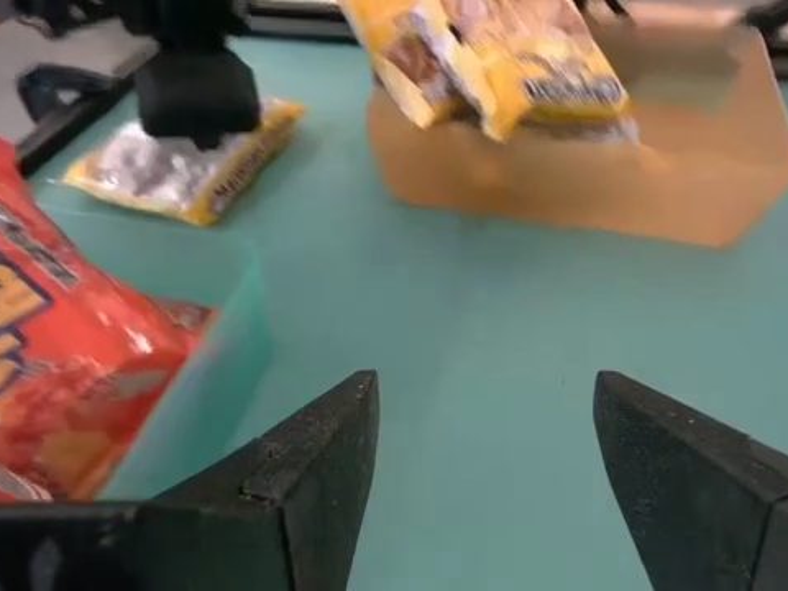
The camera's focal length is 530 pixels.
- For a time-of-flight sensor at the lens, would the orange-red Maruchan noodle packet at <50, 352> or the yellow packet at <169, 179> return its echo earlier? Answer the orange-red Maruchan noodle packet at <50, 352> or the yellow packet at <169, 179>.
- the orange-red Maruchan noodle packet
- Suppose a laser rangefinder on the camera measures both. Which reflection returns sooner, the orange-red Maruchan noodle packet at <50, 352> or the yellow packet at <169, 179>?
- the orange-red Maruchan noodle packet
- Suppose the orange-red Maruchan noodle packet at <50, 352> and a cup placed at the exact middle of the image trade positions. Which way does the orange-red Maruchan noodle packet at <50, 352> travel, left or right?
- right
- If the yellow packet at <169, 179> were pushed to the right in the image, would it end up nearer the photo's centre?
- yes
